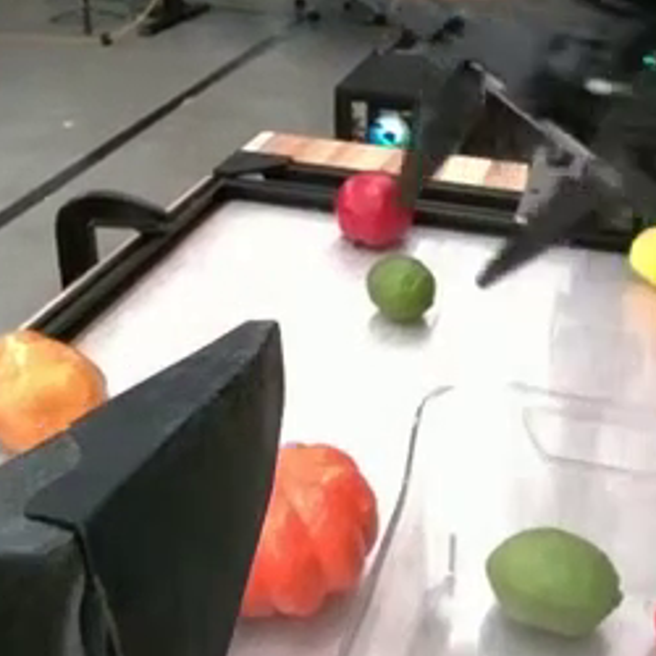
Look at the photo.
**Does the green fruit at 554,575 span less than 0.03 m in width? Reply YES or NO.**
NO

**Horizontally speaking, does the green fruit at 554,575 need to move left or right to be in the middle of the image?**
Left

